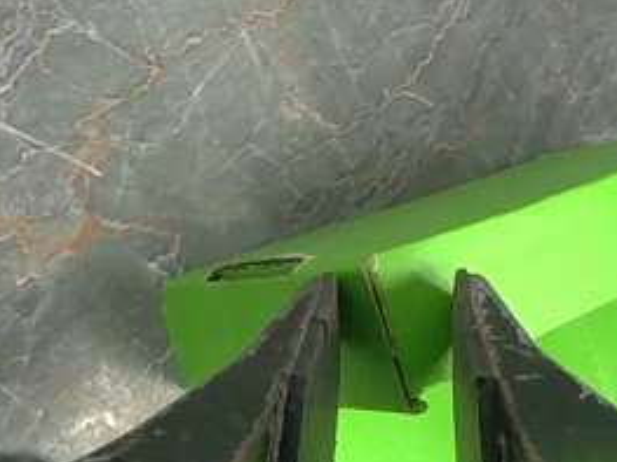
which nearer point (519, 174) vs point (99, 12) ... Point (99, 12)
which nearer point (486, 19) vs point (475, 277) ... Point (475, 277)
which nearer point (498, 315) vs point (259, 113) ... Point (498, 315)
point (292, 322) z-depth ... 12.4 centimetres
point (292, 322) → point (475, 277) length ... 3.4 centimetres
